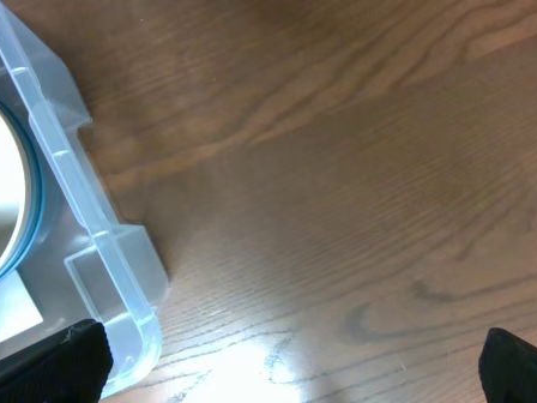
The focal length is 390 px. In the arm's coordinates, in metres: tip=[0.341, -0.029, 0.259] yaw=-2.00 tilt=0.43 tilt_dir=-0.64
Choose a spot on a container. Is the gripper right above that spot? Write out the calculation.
Container: at (91, 271)
Going straight down, the gripper lands at: (263, 248)
Gap right in the picture ≈ -0.152 m
Gap up in the picture ≈ -0.020 m
Picture right, in the arm's axes = (cos(yaw), sin(yaw)) = (cos(-2.00), sin(-2.00)) = (-0.416, -0.909)
Picture up, in the arm's axes = (-sin(yaw), cos(yaw)) = (0.909, -0.416)
Move = gap right * picture right + gap up * picture up = -0.152 * (-0.416, -0.909) + (-0.020) * (0.909, -0.416) = (0.045, 0.146) m
New position = tip + move = (0.341, -0.029) + (0.045, 0.146) = (0.386, 0.117) m
Distance to move = sqrt(0.045^2 + 0.146^2) = 0.153 m
Lined up (within 0.02 m)? 0.153 >= 0.02, so no
